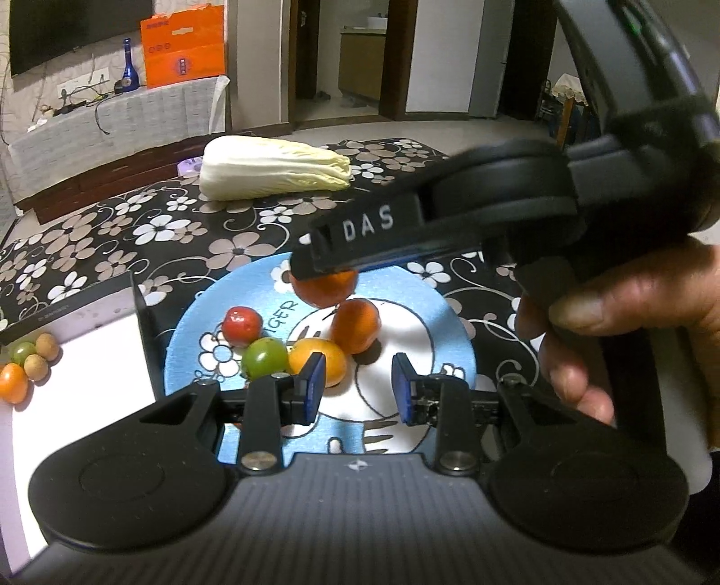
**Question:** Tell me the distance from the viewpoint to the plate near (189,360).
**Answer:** Roughly 20.4 cm

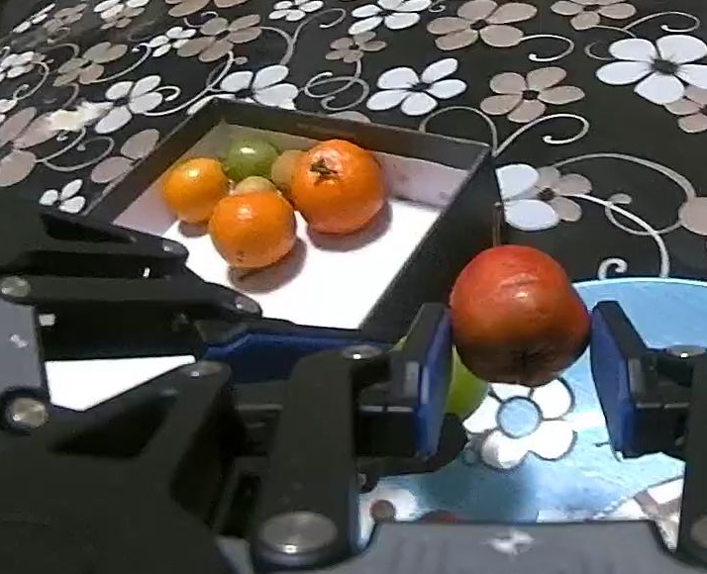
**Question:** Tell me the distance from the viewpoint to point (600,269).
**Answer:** Roughly 28.7 cm

